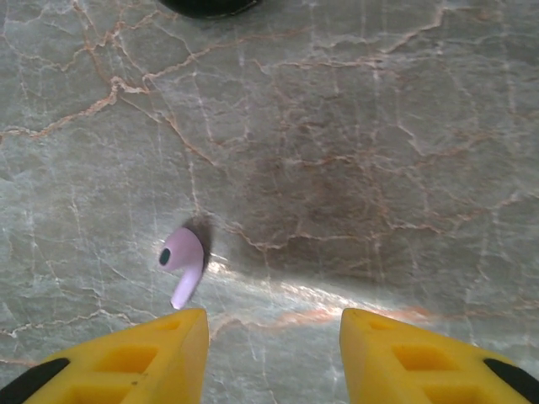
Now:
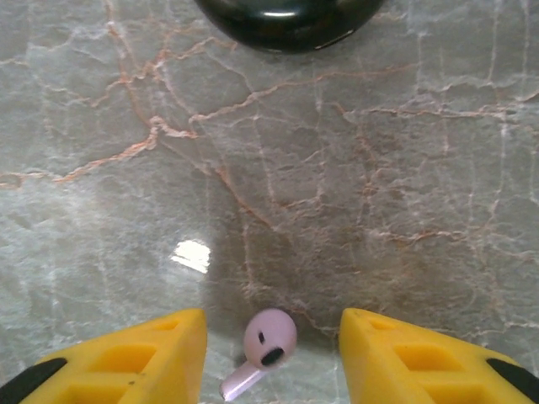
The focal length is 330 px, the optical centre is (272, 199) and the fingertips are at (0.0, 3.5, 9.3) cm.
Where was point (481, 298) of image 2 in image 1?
[372, 207]
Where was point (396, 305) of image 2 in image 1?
[310, 219]
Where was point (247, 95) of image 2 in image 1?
[187, 56]
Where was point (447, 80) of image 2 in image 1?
[333, 38]
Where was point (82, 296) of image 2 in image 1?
[59, 237]
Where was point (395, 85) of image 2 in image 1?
[296, 44]
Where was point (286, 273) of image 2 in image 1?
[225, 200]
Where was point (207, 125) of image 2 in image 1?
[157, 82]
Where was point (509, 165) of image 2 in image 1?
[382, 101]
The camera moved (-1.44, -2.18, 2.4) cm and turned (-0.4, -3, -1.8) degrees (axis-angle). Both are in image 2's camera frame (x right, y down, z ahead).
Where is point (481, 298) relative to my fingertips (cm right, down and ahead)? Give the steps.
Same point in image 1: (372, 207)
Lens distortion: small
Corrected for the turn = (372, 207) rotated by (0.4, 3, 1.8) degrees = (391, 208)
Shift in x = 391 - 481 = -90 px
Pixels from centre = 391 - 272 = 119 px
Depth = (focal length × move right - pixels from centre × move ahead) / shift = (330 × (-1.44) - 119 × 2.4) / (-90) = (-475.2 - 285.6) / (-90) = -760.8 / (-90) = 8.5 cm
Right of the camera = (x - centre x) × depth / focal length = (481 - 272) × 8.5 / 330 = 5.4 cm
Down from the camera = (y - centre y) × depth / focal length = (298 - 199) × 8.5 / 330 = 2.5 cm
Offset = (right, down, depth) - fingertips = (5.4, 2.5, 8.5) - (0.0, 3.5, 9.3) = (5.4, -1.0, -0.8) cm
Between the fingers? no
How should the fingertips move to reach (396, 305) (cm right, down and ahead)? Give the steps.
Same point in image 1: (310, 219)
Lens distortion: small
Corrected for the turn = (310, 219) rotated by (0.4, 3, 1.8) degrees = (327, 218)
Shift in y = 218 - 305 = -87 px
Pixels from centre = 218 - 199 = 19 px
Depth = (focal length × move down - pixels from centre × move ahead) / shift = (330 × (-2.18) - 19 × 2.4) / (-87) = (-719.4 - 45.6) / (-87) = -765 / (-87) = 8.8 cm
Right of the camera = (x - centre x) × depth / focal length = (396 - 272) × 8.8 / 330 = 3.3 cm
Down from the camera = (y - centre y) × depth / focal length = (305 - 199) × 8.8 / 330 = 2.8 cm
Offset = (right, down, depth) - fingertips = (3.3, 2.8, 8.8) - (0.0, 3.5, 9.3) = (3.3, -0.7, -0.5) cm
Between the fingers? maybe
